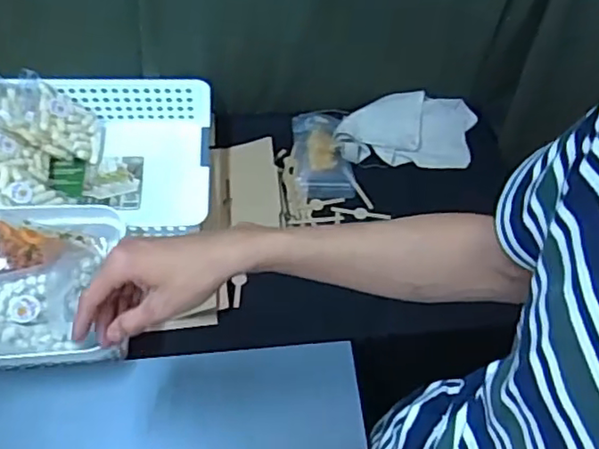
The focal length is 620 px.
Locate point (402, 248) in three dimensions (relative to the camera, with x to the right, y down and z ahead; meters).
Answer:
(0.090, 0.021, 0.537)

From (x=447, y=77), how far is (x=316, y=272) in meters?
0.545

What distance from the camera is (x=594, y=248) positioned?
1.074 ft

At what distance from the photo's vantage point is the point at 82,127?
0.879 metres

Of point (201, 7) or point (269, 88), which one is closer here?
point (201, 7)

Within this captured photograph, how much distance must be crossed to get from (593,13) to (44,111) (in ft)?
2.412

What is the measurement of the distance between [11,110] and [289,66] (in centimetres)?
39.3

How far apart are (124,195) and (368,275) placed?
18.07 inches

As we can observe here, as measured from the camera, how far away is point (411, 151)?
0.952 m

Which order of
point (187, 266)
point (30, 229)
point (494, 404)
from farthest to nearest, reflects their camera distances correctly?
point (30, 229) → point (187, 266) → point (494, 404)

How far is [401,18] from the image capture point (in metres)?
0.866

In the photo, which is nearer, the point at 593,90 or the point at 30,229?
the point at 30,229

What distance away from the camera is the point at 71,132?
33.92 inches

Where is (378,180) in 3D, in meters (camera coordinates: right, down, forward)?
(0.118, -0.066, 0.925)

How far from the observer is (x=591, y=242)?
1.091ft

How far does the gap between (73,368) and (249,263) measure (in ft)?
0.947

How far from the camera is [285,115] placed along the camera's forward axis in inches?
38.64

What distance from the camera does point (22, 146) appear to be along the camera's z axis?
83.6 cm

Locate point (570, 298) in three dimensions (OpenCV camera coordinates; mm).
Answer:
(148, 41, 335)

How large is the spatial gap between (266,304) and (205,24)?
390 millimetres

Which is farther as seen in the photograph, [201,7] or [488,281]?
[201,7]

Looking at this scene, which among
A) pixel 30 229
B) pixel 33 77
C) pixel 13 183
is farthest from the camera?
pixel 33 77

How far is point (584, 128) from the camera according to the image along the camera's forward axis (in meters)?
0.377
